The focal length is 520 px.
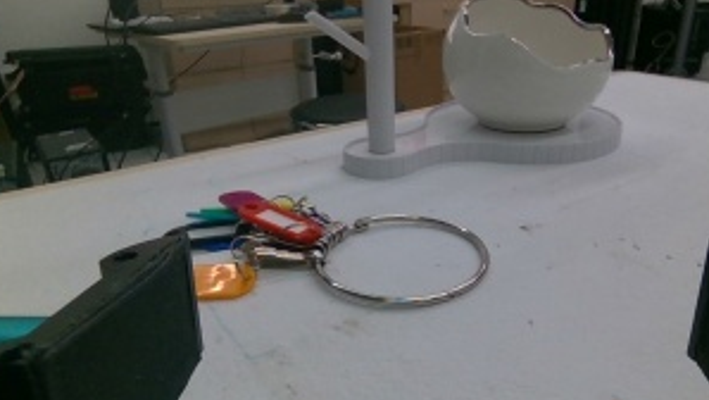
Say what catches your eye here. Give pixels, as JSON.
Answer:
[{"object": "ring", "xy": [400, 258]}]

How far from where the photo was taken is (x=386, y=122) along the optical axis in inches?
14.90

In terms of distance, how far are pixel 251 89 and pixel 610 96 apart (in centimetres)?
157.3

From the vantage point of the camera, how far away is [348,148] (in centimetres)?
40.1

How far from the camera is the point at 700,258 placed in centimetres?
24.7

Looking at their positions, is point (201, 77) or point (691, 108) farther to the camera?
point (201, 77)

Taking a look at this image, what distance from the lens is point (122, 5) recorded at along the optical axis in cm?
166.0

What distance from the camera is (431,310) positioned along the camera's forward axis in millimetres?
220

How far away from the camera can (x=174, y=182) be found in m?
0.39

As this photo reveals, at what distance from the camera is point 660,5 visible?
3.17 m

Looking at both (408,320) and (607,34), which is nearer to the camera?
(408,320)

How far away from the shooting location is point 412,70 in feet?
8.29

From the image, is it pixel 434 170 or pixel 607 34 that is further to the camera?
pixel 607 34

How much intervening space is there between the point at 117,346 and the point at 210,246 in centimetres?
22.3

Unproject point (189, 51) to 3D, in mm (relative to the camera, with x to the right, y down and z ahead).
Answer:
(-413, -373, 1356)

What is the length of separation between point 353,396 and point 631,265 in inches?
6.21

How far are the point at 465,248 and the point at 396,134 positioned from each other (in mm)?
178

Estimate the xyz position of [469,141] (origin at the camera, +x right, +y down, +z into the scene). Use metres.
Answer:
(0.091, -0.046, 0.403)
